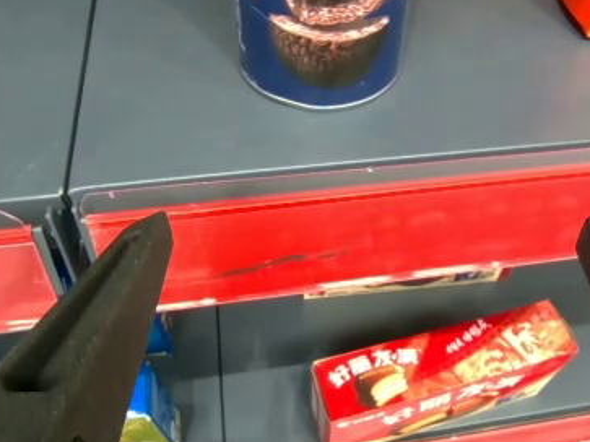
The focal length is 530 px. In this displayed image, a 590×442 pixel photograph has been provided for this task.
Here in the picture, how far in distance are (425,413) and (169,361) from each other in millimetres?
271

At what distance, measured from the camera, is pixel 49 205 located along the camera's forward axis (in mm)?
188

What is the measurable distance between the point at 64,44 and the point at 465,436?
0.472 meters

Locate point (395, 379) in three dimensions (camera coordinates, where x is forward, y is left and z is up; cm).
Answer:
(43.4, -8.5, -13.3)

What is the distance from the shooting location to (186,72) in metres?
0.226

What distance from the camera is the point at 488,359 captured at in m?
0.443

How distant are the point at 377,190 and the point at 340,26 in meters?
0.060

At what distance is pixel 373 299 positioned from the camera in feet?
1.965

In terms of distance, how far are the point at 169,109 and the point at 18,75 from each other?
64 mm

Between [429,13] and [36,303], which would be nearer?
[36,303]

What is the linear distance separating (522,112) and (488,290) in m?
0.430

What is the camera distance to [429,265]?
0.711ft

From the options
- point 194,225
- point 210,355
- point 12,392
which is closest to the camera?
point 12,392

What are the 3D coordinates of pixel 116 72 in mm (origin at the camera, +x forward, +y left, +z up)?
(226, 72, 60)

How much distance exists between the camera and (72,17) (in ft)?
0.812

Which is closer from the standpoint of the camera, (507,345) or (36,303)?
(36,303)

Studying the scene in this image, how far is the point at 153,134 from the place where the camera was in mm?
205

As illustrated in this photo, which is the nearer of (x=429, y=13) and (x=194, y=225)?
(x=194, y=225)

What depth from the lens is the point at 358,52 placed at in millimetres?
201

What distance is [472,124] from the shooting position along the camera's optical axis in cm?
20.8

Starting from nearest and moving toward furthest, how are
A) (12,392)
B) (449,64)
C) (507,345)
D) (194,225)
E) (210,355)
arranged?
(12,392)
(194,225)
(449,64)
(507,345)
(210,355)

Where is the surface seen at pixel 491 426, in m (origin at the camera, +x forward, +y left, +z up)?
(0.505, -0.196, -0.206)

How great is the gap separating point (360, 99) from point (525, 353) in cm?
33.5
